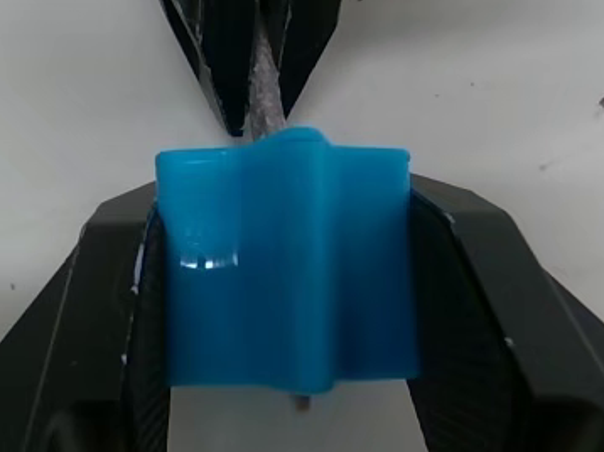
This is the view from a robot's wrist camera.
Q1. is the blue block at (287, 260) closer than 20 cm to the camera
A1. yes

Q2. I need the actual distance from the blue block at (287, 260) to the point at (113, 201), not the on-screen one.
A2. 2.5 cm

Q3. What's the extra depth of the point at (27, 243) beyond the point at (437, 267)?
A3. 2.1 cm

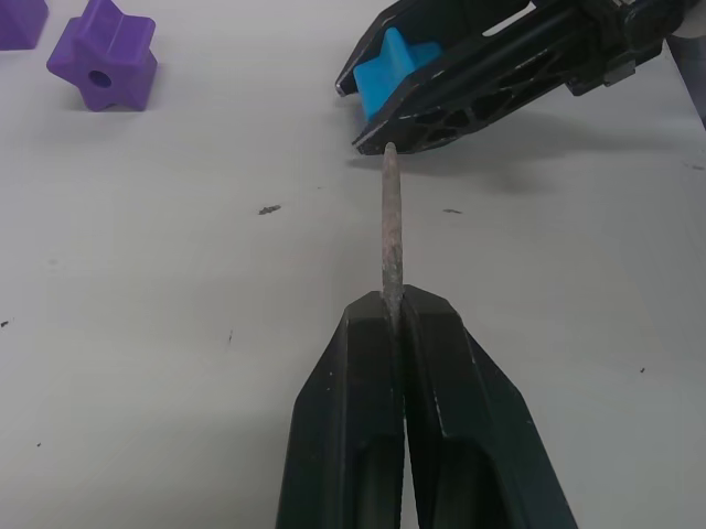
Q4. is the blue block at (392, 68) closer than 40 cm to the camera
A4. yes

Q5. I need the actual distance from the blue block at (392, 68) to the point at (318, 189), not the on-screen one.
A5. 4.9 cm

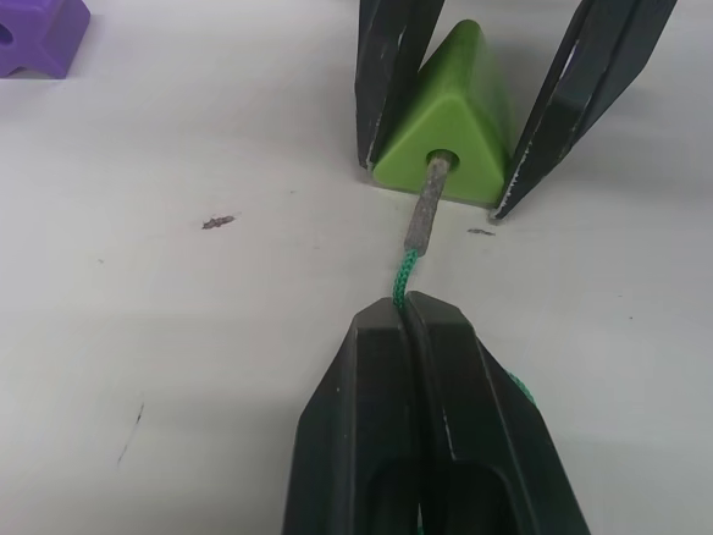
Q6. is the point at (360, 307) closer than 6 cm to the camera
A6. no

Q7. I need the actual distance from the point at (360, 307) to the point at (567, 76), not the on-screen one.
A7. 6.2 cm

